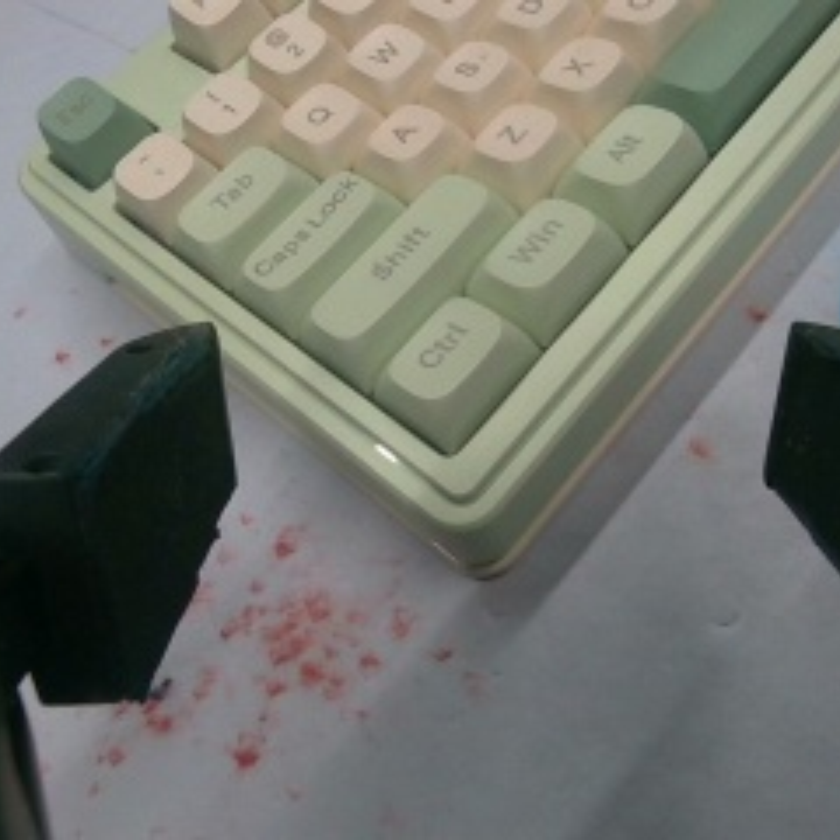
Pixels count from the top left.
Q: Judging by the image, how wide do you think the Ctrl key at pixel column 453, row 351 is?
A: I'd say 21 mm.
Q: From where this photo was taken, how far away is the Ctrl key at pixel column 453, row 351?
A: The camera is 117 mm from the Ctrl key at pixel column 453, row 351.
